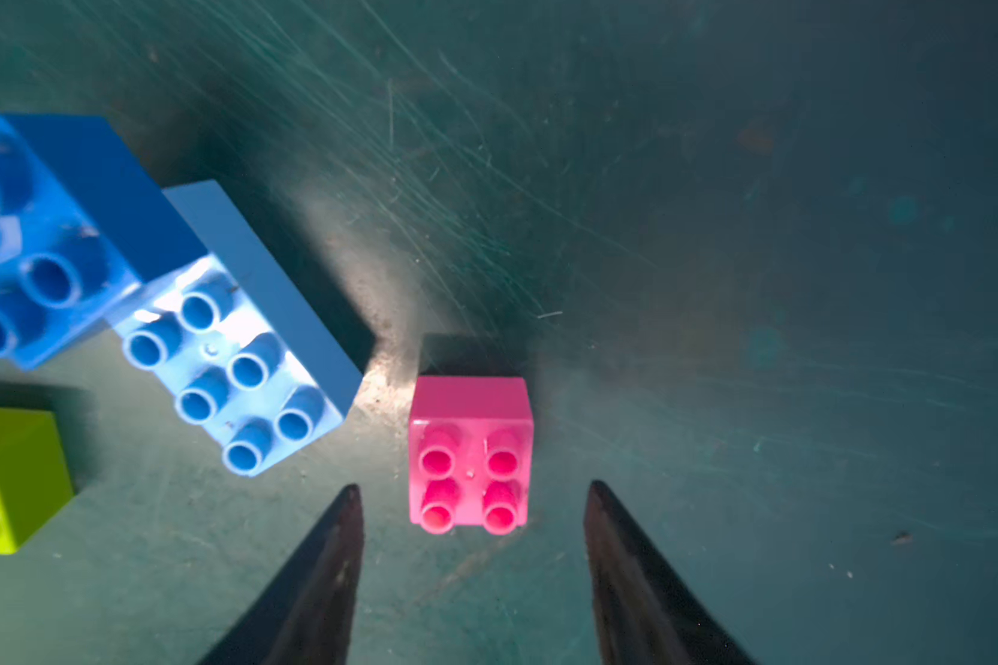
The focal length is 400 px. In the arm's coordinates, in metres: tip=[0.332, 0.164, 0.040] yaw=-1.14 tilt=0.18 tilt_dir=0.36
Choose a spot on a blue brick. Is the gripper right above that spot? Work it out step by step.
Blue brick: pixel (47, 220)
Going straight down, the gripper lands at: (481, 500)
Error right in the picture: about -0.077 m
Error up in the picture: about 0.067 m
Picture right, in the arm's axes = (cos(yaw), sin(yaw)) = (cos(-1.14), sin(-1.14)) = (0.418, -0.909)
Picture up, in the arm's axes = (-sin(yaw), cos(yaw)) = (0.909, 0.418)
Move = error right * picture right + error up * picture up = -0.077 * (0.418, -0.909) + 0.067 * (0.909, 0.418) = (0.029, 0.098) m
New position = tip + move = (0.332, 0.164) + (0.029, 0.098) = (0.361, 0.262) m
Length of the move = sqrt(0.029^2 + 0.098^2) = 0.102 m
Lined up (within 0.02 m)? 0.102 >= 0.02, so no
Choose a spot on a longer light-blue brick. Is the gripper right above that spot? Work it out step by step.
Longer light-blue brick: pixel (257, 331)
Going straight down, the gripper lands at: (481, 500)
Error right in the picture: about -0.054 m
Error up in the picture: about 0.041 m
Picture right, in the arm's axes = (cos(yaw), sin(yaw)) = (cos(-1.14), sin(-1.14)) = (0.418, -0.909)
Picture up, in the arm's axes = (-sin(yaw), cos(yaw)) = (0.909, 0.418)
Move = error right * picture right + error up * picture up = -0.054 * (0.418, -0.909) + 0.041 * (0.909, 0.418) = (0.015, 0.066) m
New position = tip + move = (0.332, 0.164) + (0.015, 0.066) = (0.347, 0.230) m
Length of the move = sqrt(0.015^2 + 0.066^2) = 0.068 m
Lined up (within 0.02 m)? 0.068 >= 0.02, so no
